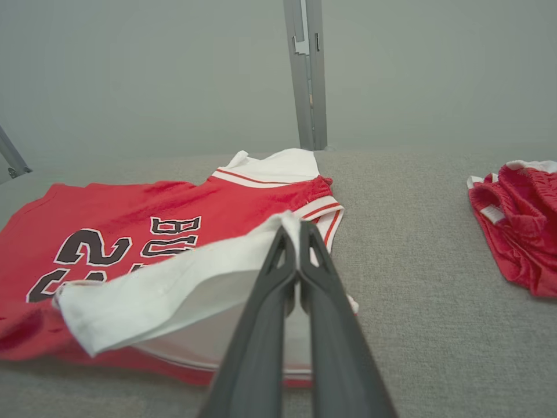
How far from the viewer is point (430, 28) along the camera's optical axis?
574 mm

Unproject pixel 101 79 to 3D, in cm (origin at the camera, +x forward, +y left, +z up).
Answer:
(77.3, 48.0, 35.0)

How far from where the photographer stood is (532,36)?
0.540m

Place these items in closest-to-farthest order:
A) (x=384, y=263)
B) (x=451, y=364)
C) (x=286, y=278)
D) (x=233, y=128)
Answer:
(x=286, y=278)
(x=451, y=364)
(x=384, y=263)
(x=233, y=128)

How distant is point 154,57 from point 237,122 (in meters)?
0.255

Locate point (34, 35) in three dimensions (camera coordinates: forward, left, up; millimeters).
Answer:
(726, 635, 452)

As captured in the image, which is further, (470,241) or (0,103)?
(0,103)

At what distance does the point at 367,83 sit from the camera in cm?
66.2

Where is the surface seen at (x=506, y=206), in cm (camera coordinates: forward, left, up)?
(23.4, -19.3, 0.2)

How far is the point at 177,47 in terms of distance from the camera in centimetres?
69.2

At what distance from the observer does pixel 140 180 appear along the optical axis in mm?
446

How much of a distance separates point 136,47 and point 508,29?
2.737ft

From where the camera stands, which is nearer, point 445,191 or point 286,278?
point 286,278

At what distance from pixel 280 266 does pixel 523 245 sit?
24.5 centimetres

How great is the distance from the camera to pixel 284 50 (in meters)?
0.655

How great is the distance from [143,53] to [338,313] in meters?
0.844

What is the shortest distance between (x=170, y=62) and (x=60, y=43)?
30.6cm

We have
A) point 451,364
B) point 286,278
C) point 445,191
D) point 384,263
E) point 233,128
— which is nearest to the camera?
point 286,278

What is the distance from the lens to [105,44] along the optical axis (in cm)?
71.7

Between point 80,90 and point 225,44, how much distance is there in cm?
45.3

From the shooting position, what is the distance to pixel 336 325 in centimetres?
6.4

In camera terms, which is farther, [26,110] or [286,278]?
[26,110]

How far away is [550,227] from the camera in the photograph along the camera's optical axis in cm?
21.6
